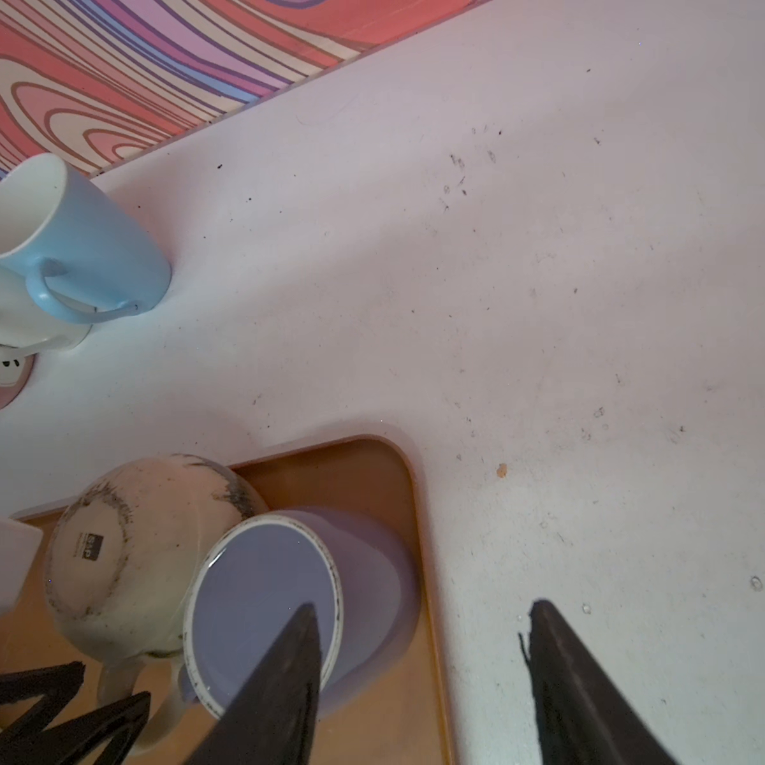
Q1. Fingertips: closer than 10 inches to the cream mug located at (132, 540)?
A1. yes

Q2. Fingertips: closer than 30 inches to the blue mug located at (56, 232)?
A2. yes

